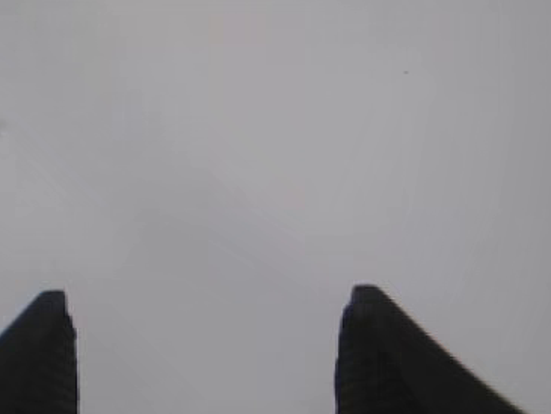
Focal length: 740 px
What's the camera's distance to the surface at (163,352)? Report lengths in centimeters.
39.4 cm
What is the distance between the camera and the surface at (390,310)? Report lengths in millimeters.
110 mm
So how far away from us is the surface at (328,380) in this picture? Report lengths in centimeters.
40.9 cm
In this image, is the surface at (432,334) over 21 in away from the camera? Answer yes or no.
no
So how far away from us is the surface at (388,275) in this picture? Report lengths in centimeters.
41.7 cm
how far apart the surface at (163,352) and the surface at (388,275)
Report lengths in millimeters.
129 mm
